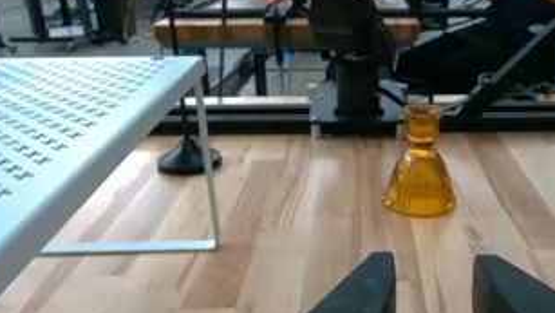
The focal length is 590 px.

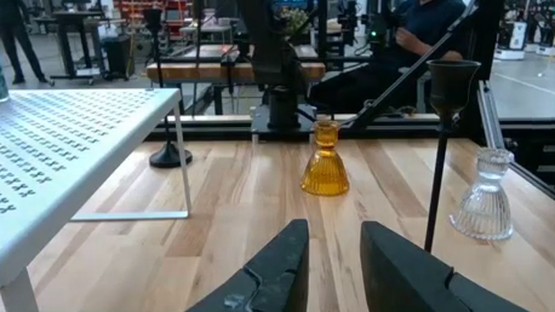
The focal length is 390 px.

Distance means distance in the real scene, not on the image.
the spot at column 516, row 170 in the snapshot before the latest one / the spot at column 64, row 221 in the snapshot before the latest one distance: 19.4 inches
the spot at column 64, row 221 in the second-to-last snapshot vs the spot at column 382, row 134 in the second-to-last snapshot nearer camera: the spot at column 64, row 221 in the second-to-last snapshot
